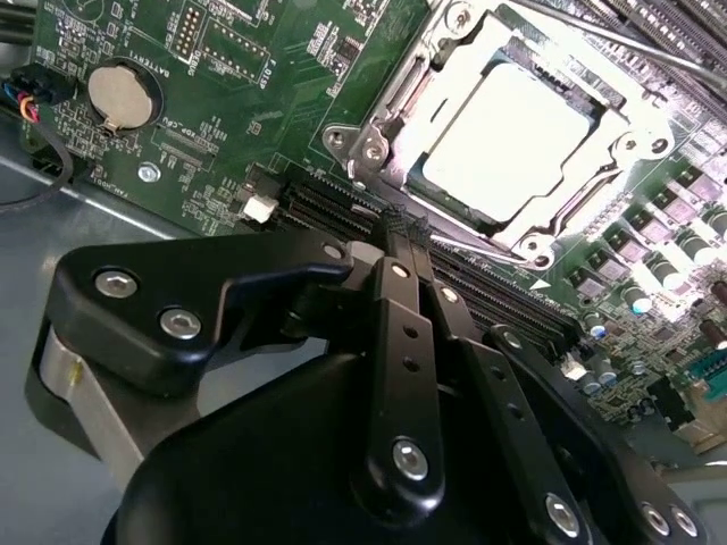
Question: Tell me which of the spot at pixel (119, 321) and the cpu cover at (392, 108) sits nearer to the lens.
(A) the spot at pixel (119, 321) (B) the cpu cover at (392, 108)
Answer: (A) the spot at pixel (119, 321)

Question: Between the spot at pixel (269, 418) and the round coin battery at (119, 93), which is nearer the lens?
(A) the round coin battery at (119, 93) (B) the spot at pixel (269, 418)
Answer: (B) the spot at pixel (269, 418)

Question: Depth check: which is nearer the camera, the spot at pixel (103, 425) or the thin metal rod at (619, 39)?
(A) the thin metal rod at (619, 39) (B) the spot at pixel (103, 425)
Answer: (B) the spot at pixel (103, 425)

Question: depth of the green board at (244, 114)
(A) 5.9 inches (B) 3.6 inches (C) 9.8 inches
Answer: (A) 5.9 inches

